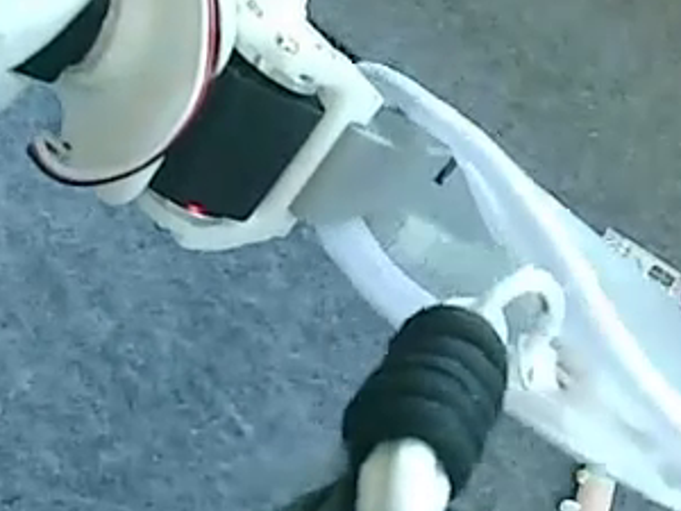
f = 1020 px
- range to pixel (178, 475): 0.324 metres
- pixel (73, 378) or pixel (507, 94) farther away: pixel (507, 94)
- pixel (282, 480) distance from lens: 0.329 metres
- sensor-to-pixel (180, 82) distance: 0.206 metres
